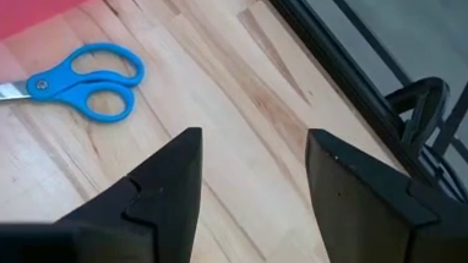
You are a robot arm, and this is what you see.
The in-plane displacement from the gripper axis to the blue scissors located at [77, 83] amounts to 10 centimeters left and 4 centimeters down.
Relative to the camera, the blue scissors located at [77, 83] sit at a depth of 26 centimeters.
